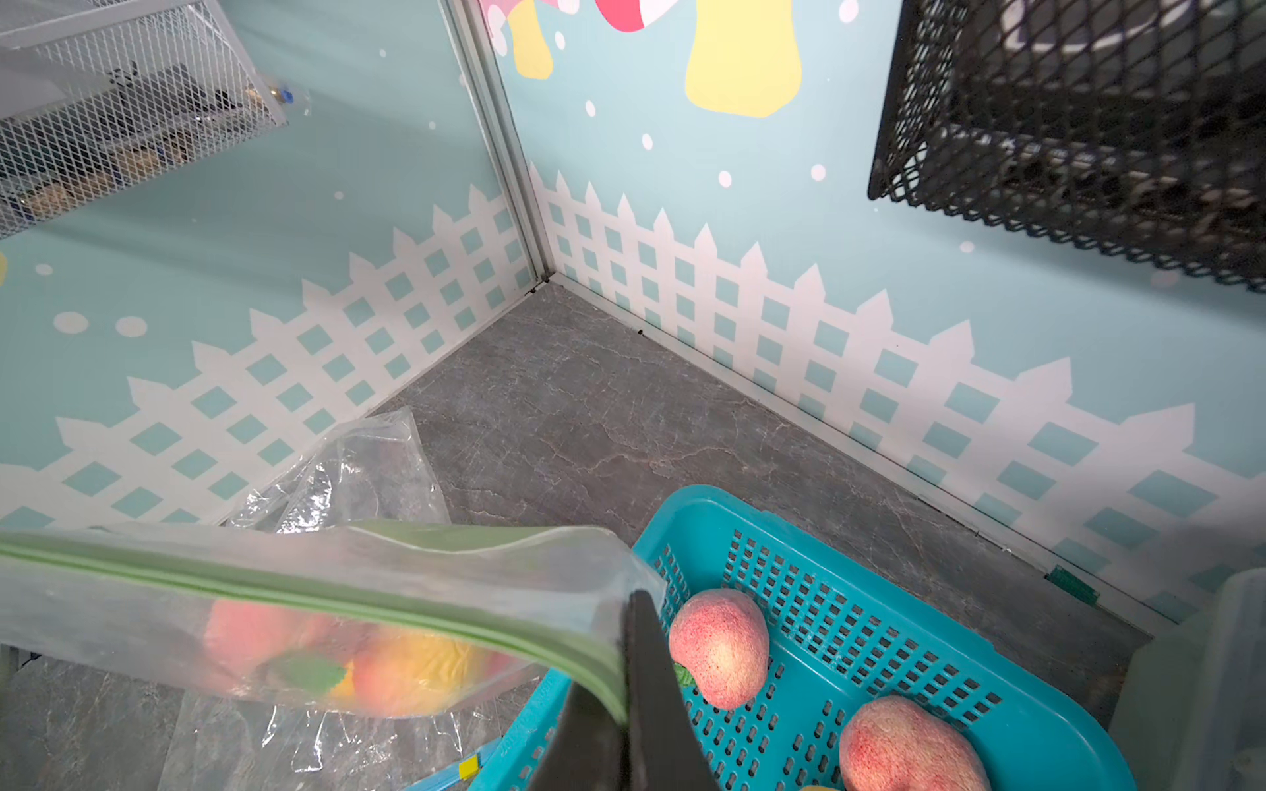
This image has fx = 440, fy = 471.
The blue basket — depth?
=> 0.301 meters
What's the range from the camera to the peach seen at column 719, row 635?
=> 0.307 meters
need width of the peach seen at column 719, row 635
=> 0.063 meters
